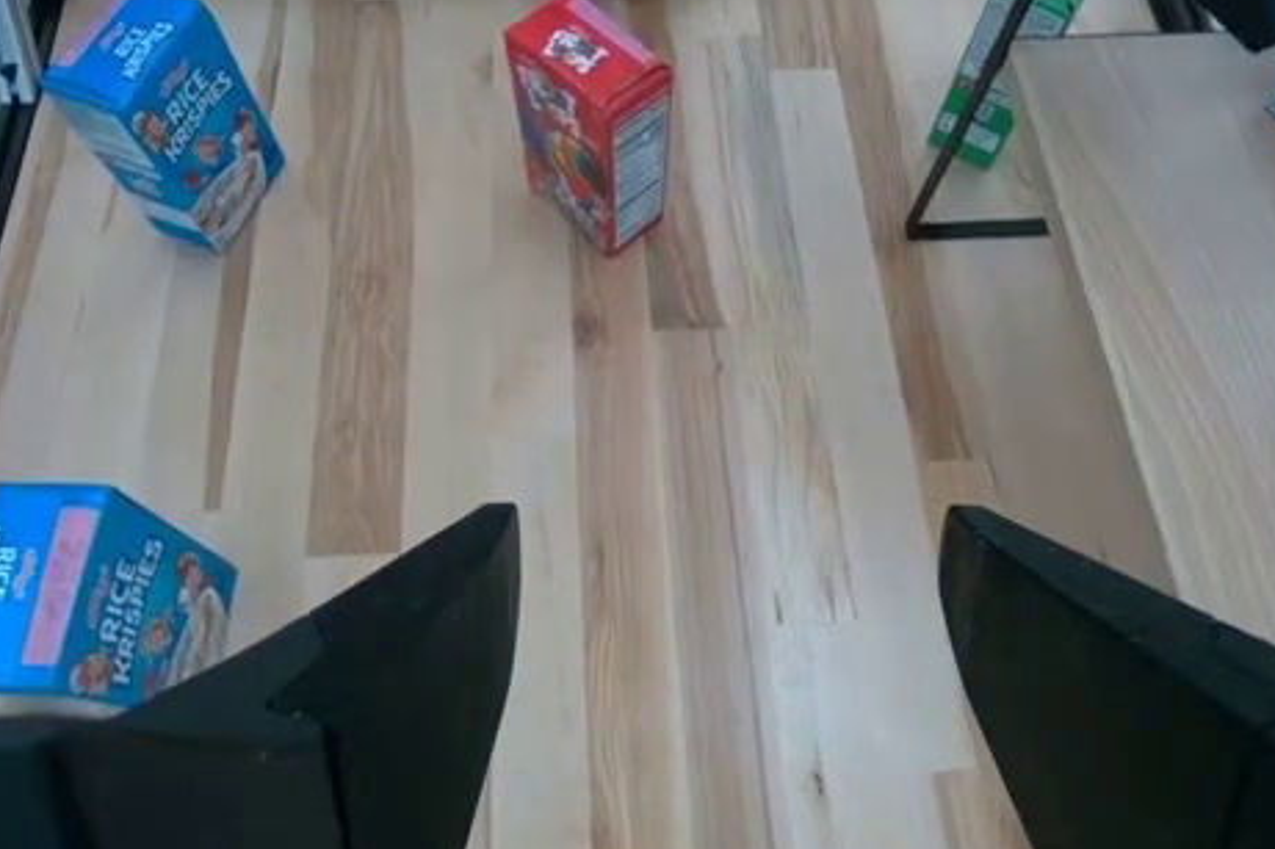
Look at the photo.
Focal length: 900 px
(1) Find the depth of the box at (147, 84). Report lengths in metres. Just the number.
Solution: 0.409
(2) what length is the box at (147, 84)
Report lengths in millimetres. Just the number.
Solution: 124
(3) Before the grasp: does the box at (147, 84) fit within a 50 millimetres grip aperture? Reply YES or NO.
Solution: NO
